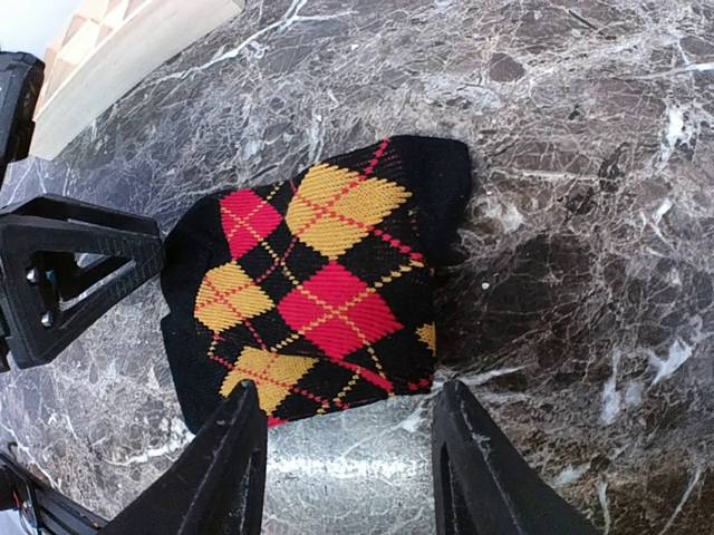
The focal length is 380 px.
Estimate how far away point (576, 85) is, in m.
0.13
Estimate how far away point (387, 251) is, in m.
0.13
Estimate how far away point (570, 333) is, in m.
0.12
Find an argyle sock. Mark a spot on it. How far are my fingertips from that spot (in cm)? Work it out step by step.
Where the fingertips would meet: pixel (351, 404), depth ≈ 8.1 cm
Argyle sock: pixel (296, 279), depth ≈ 14.8 cm
Forward = object depth − fingertip depth = 14.8 − 8.1 = 6.7 cm
Right of the fingertips ≈ -2.0 cm
Down from the fingertips ≈ -2.6 cm
Total distance = √(forward² + right² + down²) = √(6.7² + (-2.0)² + (-2.6)²) = 7.5 cm
